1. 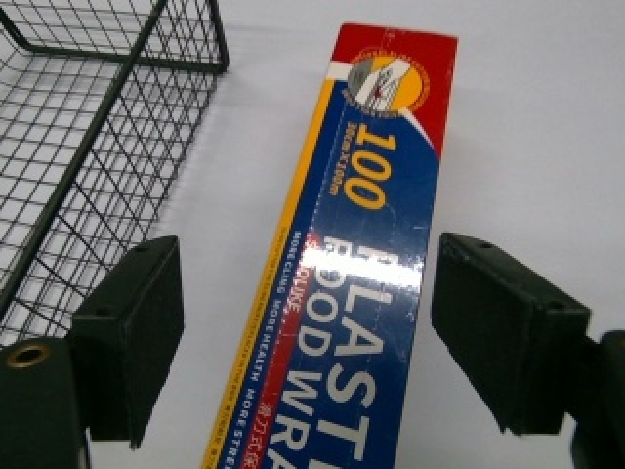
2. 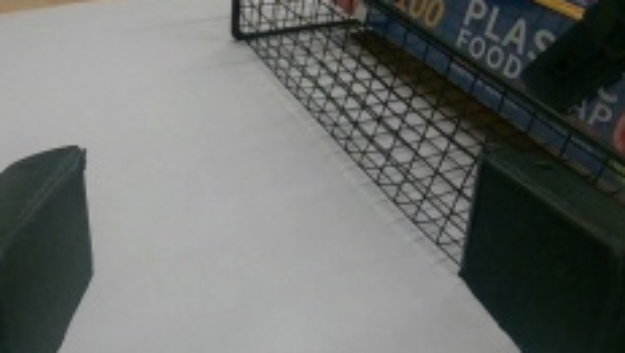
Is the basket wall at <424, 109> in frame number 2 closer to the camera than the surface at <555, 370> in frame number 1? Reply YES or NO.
NO
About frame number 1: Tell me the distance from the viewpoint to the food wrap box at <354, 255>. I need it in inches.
5.6
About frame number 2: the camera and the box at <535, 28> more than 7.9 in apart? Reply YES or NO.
YES
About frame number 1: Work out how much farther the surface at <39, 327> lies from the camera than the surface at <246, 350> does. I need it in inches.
2.1
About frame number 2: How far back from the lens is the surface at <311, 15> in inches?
16.5
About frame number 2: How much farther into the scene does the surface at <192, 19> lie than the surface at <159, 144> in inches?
4.8
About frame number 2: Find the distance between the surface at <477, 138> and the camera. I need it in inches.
12.4
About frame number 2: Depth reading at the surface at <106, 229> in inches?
9.0
